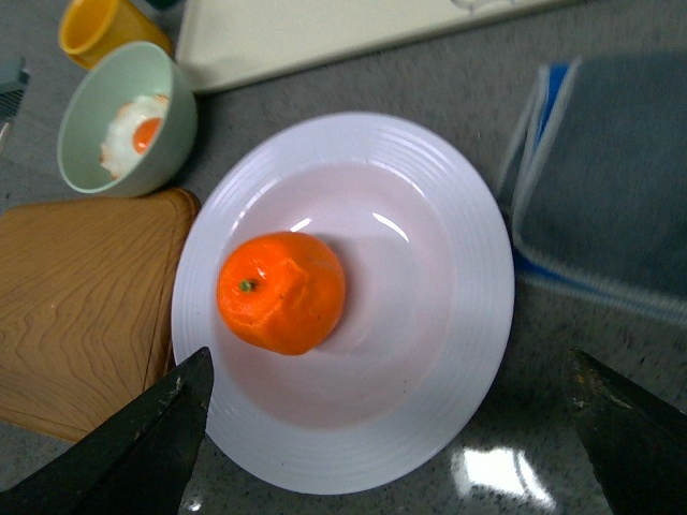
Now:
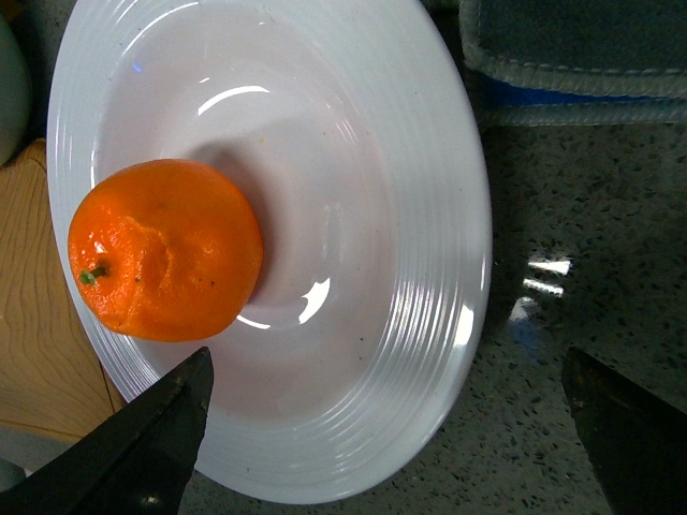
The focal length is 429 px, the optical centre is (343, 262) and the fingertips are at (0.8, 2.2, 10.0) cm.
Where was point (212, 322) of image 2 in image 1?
[302, 344]
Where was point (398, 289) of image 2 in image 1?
[441, 356]
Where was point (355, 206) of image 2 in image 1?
[418, 303]
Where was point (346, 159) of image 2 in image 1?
[423, 273]
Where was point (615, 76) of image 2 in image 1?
[580, 273]
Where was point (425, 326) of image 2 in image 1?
[453, 382]
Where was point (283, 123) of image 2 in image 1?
[384, 240]
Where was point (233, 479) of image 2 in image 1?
[265, 469]
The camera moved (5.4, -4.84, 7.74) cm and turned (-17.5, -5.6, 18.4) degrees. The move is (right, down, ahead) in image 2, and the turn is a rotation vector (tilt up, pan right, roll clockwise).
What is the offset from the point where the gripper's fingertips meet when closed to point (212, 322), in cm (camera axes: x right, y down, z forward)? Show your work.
Same point in image 1: (302, 344)
Lens distortion: small
With the camera's turn undone = (302, 344) rotated by (17.5, 5.6, -18.4) degrees = (351, 216)
Parallax in x = 351 - 212 = 139 px
Pixels from centre = 351 - 343 = 8 px
Depth = (focal length * move right - pixels from centre * move ahead) / parallax = (429 * 5.4 - 8 * 7.74) / 139 = (2316.6 - 61.92) / 139 = 2254.68 / 139 = 16.2 cm
Right of the camera = (x - centre x) * depth / focal length = (212 - 343) * 16.2 / 429 = -4.9 cm
Down from the camera = (y - centre y) * depth / focal length = (322 - 262) * 16.2 / 429 = 2.3 cm
From the fingertips = (right, down, depth) - fingertips = (-4.9, 2.3, 16.2) - (0.8, 2.2, 10.0) = (-5.7, 0.1, 6.2) cm
Would closing now pinch that exact spot? no
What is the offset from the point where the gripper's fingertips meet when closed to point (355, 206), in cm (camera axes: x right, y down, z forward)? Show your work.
Same point in image 1: (418, 303)
Lens distortion: small
With the camera's turn undone = (418, 303) rotated by (17.5, 5.6, -18.4) degrees = (452, 138)
Parallax in x = 452 - 355 = 97 px
Pixels from centre = 452 - 343 = 109 px
Depth = (focal length * move right - pixels from centre * move ahead) / parallax = (429 * 5.4 - 109 * 7.74) / 97 = (2316.6 - 843.66) / 97 = 1472.94 / 97 = 15.2 cm
Right of the camera = (x - centre x) * depth / focal length = (355 - 343) * 15.2 / 429 = 0.4 cm
Down from the camera = (y - centre y) * depth / focal length = (206 - 262) * 15.2 / 429 = -2.0 cm
From the fingertips = (right, down, depth) - fingertips = (0.4, -2.0, 15.2) - (0.8, 2.2, 10.0) = (-0.4, -4.2, 5.2) cm
Would closing now pinch that exact spot? no
